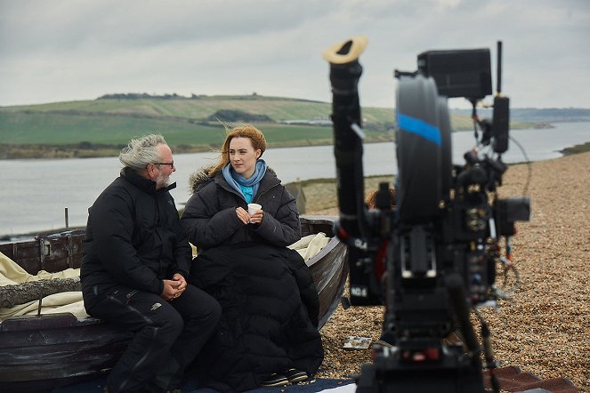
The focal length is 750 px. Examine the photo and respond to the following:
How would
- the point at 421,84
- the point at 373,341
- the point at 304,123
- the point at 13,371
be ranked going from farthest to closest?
the point at 304,123, the point at 373,341, the point at 13,371, the point at 421,84

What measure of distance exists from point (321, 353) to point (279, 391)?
0.57 m

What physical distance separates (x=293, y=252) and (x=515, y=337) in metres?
2.11

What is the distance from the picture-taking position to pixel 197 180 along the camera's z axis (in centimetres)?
535

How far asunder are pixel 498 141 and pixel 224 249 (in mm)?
2413

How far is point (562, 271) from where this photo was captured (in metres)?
8.89

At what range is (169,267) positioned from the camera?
16.1 ft

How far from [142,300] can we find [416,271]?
2.23m

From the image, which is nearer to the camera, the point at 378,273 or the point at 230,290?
the point at 378,273

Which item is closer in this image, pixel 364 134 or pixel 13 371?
pixel 364 134

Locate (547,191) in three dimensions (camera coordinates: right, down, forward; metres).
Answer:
(6.48, -0.13, 19.30)

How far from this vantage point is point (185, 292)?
484 centimetres

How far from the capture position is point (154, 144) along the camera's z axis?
4812mm

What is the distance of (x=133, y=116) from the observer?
2817 inches

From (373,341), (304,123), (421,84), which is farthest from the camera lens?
(304,123)

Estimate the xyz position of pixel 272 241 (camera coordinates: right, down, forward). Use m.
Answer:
(-0.15, 0.30, 5.04)

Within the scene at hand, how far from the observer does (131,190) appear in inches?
184

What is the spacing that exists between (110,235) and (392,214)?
2.06 meters

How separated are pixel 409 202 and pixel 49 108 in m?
81.3

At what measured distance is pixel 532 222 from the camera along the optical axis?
44.8ft

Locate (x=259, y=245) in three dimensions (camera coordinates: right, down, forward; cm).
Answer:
(-24, 33, 509)

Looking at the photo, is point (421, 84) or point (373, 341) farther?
point (373, 341)

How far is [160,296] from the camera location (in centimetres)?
471
